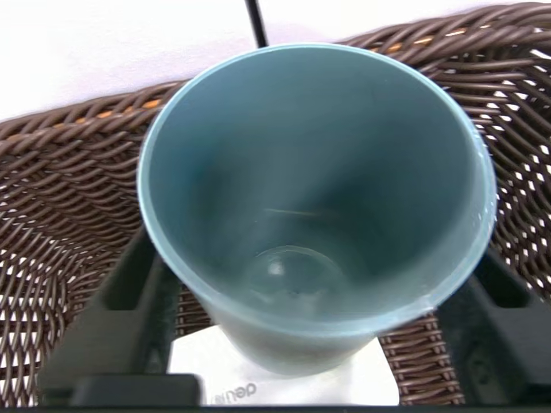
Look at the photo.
Operator: please estimate depth for the point at (x=108, y=363)
No need to be exact.
Robot: Approx. 7 cm
Operator: In this picture, how far from the camera is the point at (x=21, y=170)? No need to be exact.
Robot: Approx. 16 cm
Operator: In the actual world, the white case located at (x=222, y=367) is how far from the point at (x=108, y=363)? No need to be exact.
Robot: Approx. 10 cm
Operator: How far is the white case located at (x=222, y=367) from me, looking through this camera? No need to be exact.
Robot: Approx. 16 cm
Operator: How far away does the point at (x=416, y=358) sit from the point where this was shot? No need to be exact.
Robot: Approx. 18 cm
Operator: Am I right that the point at (x=487, y=325) is closer to the camera than the point at (x=73, y=281), or not? Reply YES or NO.
Robot: YES
Operator: Give me the depth of the point at (x=166, y=384). No need to be exact.
Robot: Approx. 6 cm
